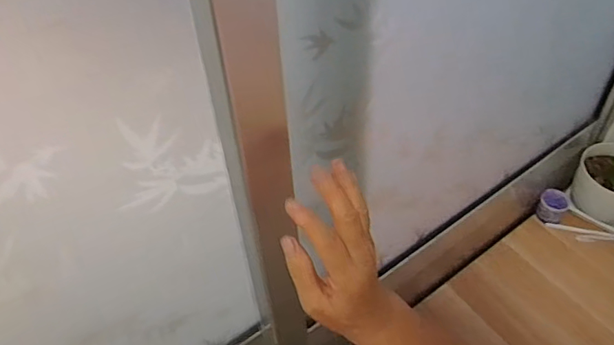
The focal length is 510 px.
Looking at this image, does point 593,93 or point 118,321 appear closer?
point 118,321

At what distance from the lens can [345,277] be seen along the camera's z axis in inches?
16.22

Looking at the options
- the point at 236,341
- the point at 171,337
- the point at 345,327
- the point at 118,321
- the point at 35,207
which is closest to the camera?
the point at 35,207

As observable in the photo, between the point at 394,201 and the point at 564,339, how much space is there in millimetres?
456

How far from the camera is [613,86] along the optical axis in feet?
2.939

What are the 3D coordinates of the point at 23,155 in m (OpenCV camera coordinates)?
(-0.187, -0.012, 0.342)

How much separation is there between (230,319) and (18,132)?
382 mm

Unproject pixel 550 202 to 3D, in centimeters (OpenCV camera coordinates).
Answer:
(48.2, 5.8, 99.2)

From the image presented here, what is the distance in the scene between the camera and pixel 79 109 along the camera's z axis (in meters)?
0.345

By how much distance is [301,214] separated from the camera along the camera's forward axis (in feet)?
1.300

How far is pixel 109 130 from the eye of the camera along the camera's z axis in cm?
36.9

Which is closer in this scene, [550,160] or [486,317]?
[486,317]

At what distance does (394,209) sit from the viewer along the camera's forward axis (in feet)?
2.070

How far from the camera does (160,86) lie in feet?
1.195

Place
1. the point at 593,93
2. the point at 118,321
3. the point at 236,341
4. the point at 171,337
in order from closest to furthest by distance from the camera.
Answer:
the point at 118,321, the point at 171,337, the point at 236,341, the point at 593,93

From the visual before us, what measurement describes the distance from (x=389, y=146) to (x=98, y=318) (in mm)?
328

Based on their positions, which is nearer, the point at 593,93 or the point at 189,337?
the point at 189,337

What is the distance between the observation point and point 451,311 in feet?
2.857

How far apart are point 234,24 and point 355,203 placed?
0.177m

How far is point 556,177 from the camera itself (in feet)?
3.301

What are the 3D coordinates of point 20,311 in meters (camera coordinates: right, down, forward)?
(-0.229, 0.111, 0.425)

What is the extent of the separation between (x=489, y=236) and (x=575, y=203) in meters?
0.195

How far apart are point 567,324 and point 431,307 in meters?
0.230
